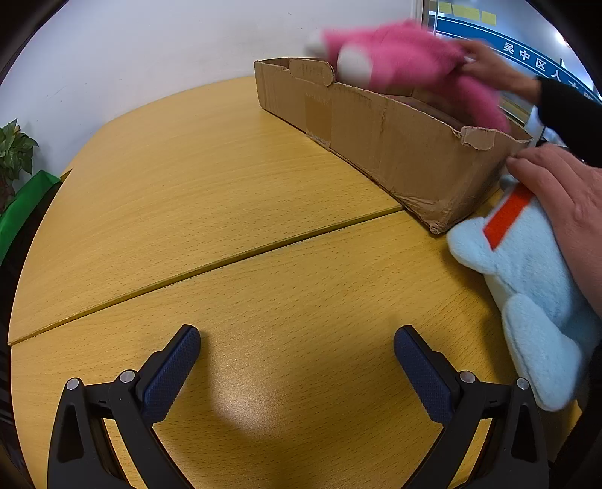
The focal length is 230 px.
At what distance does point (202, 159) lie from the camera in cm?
22.0

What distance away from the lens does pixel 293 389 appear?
0.100m

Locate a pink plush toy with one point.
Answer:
[406,60]

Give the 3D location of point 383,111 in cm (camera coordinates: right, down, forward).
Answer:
(6.2, -10.7, 13.4)

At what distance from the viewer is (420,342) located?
0.086 meters

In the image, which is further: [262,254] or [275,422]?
[262,254]

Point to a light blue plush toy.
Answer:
(527,301)

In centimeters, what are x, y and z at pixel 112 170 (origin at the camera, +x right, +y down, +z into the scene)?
(-26.4, -12.6, 23.2)

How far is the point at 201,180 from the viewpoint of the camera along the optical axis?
19.6cm

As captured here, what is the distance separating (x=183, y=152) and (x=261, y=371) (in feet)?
0.839

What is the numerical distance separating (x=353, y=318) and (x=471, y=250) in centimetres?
8.4

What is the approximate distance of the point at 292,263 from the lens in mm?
143

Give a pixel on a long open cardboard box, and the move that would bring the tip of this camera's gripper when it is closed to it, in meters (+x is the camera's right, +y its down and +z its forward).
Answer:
[376,128], offset (0.061, -0.136, 0.019)

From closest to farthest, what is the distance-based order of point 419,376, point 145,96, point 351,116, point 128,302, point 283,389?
point 419,376 < point 283,389 < point 128,302 < point 351,116 < point 145,96

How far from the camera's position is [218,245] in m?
0.150

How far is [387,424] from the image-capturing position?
0.285 feet

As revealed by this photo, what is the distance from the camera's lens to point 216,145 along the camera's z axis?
0.239m

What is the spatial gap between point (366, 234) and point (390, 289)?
0.148 feet

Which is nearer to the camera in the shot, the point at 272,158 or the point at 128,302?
the point at 128,302

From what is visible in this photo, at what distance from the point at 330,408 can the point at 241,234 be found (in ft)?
0.399
